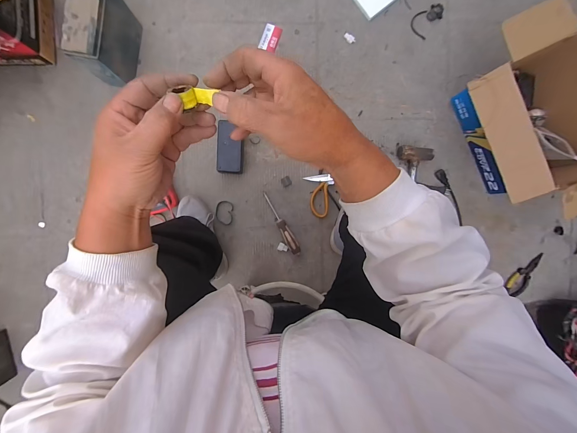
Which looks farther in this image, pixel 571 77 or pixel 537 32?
pixel 571 77

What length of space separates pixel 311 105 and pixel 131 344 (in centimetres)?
26.7

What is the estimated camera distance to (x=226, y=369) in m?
0.258

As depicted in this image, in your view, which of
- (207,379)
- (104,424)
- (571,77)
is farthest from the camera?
(571,77)

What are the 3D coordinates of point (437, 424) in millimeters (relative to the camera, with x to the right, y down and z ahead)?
(96, 134, 171)

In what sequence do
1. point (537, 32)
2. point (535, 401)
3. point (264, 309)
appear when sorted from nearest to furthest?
point (535, 401) < point (264, 309) < point (537, 32)

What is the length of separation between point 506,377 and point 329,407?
4.97 inches

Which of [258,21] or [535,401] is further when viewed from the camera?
[258,21]

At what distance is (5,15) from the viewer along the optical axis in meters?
0.608

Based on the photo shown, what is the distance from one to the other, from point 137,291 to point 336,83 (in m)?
0.793

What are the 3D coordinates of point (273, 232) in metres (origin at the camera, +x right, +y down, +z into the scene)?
(-0.046, 0.047, 0.795)

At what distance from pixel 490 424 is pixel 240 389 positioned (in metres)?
0.189

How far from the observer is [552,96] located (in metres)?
0.753

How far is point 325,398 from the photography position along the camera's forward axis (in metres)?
0.216

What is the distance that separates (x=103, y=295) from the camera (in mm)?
233

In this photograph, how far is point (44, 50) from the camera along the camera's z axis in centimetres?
70.2

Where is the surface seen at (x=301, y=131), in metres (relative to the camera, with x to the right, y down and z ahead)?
(0.010, -0.063, 0.199)

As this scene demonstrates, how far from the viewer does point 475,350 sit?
0.205 metres

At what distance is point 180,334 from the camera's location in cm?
27.8

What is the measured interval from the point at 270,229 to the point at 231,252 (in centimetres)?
13.2

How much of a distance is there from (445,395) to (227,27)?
0.913 m

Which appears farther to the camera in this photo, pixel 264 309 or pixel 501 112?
pixel 501 112

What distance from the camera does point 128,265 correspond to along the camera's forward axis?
0.253m
